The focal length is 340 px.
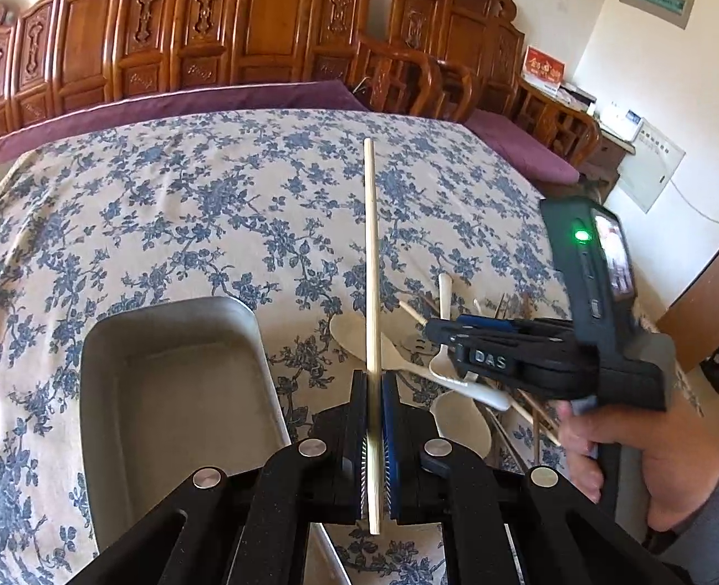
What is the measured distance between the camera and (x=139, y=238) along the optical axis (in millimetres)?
297

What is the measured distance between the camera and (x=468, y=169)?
551 millimetres

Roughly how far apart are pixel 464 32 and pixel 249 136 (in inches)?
48.93

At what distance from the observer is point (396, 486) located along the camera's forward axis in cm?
7.0

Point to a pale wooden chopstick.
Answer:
[371,273]

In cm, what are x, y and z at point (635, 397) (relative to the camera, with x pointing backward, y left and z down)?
(-11.2, -12.5, 4.8)

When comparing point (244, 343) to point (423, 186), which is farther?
point (423, 186)

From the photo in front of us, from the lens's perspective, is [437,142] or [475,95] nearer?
[437,142]

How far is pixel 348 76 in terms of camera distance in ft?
3.64

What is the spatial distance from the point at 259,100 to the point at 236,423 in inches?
38.30

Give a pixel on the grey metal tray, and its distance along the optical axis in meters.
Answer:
(176, 396), 0.209 meters

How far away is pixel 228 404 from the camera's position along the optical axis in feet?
0.71

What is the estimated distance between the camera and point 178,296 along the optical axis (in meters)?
0.27

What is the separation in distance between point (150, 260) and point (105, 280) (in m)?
0.05

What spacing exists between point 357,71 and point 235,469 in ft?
4.23

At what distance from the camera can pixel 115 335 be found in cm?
18.6

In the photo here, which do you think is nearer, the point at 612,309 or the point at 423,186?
the point at 612,309

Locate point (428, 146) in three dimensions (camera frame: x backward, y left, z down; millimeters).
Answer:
(-583, -125, -271)

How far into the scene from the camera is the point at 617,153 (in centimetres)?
124.7
